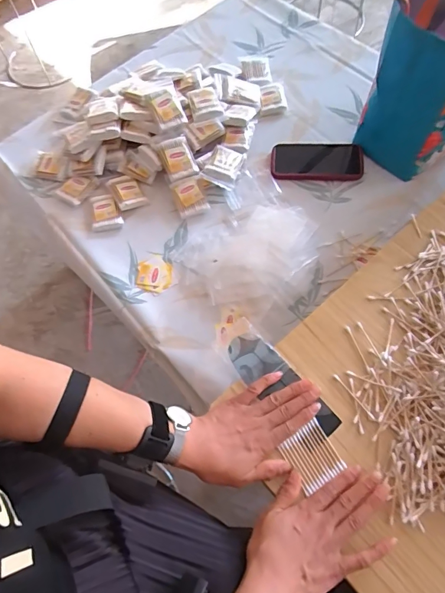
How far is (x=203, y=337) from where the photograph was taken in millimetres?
644

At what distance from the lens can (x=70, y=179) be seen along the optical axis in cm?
78.8

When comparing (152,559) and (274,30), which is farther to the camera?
(274,30)

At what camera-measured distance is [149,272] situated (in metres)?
0.703

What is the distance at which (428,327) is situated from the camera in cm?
56.2

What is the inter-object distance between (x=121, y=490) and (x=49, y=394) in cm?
14.3

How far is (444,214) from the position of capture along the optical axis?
65.5cm

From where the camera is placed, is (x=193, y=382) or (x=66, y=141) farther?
(x=66, y=141)

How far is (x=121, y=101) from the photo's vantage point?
774 mm

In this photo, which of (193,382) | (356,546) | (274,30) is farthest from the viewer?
(274,30)

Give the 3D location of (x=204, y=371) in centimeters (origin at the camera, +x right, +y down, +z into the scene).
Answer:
(-2.8, 11.5, 61.7)

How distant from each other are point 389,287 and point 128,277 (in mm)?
430

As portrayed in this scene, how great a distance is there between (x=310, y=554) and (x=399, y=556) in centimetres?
11.2

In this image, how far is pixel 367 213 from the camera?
2.414 ft

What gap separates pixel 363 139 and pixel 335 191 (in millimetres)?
130

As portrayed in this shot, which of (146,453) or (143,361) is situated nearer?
(146,453)

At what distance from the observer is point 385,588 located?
446 mm

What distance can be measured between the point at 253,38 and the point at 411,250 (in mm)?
670

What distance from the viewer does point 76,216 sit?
0.761 meters

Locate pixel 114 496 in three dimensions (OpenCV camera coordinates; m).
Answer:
(-0.114, 0.211, 0.424)

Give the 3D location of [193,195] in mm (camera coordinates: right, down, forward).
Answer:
(-54, -187, 746)

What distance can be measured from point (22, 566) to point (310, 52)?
3.473 feet

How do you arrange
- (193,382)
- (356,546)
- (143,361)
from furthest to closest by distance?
(143,361), (193,382), (356,546)
